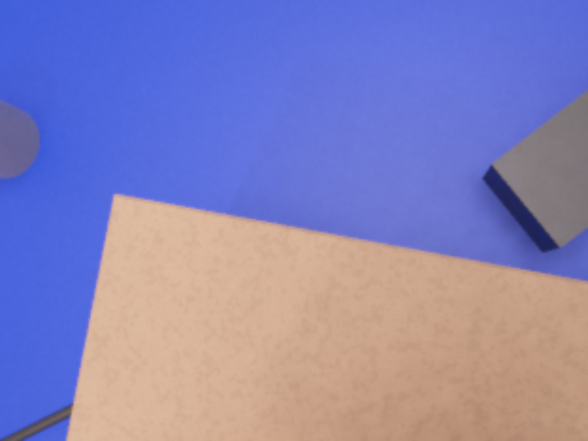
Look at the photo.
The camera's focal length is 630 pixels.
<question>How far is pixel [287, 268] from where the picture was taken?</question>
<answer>~15 centimeters</answer>
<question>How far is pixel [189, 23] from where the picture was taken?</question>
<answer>~25 centimeters</answer>
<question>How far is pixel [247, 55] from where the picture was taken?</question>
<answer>~25 centimeters</answer>
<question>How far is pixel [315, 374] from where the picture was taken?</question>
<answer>~14 centimeters</answer>
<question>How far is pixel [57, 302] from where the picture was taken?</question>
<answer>~25 centimeters</answer>
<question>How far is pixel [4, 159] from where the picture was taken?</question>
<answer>~24 centimeters</answer>
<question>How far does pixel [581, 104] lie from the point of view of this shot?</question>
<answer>~20 centimeters</answer>
